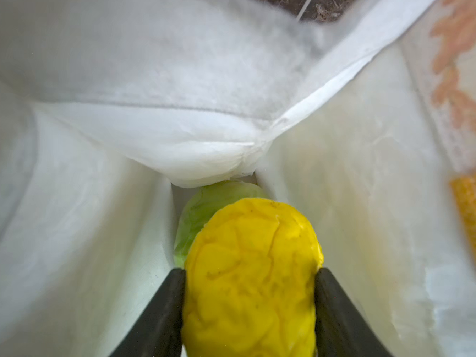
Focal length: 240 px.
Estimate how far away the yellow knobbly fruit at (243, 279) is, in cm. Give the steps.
Real size ≈ 4.6 cm
Endpoints: (187, 277), (314, 283)
Apparent size = √((314 - 187)² + (283 - 277)²) = 127 px
Depth = focal length · real size / apparent size = 240 · 4.6 / 127 = 8.7 cm
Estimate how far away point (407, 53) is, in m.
0.087
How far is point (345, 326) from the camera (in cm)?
6.5
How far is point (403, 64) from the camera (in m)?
0.090
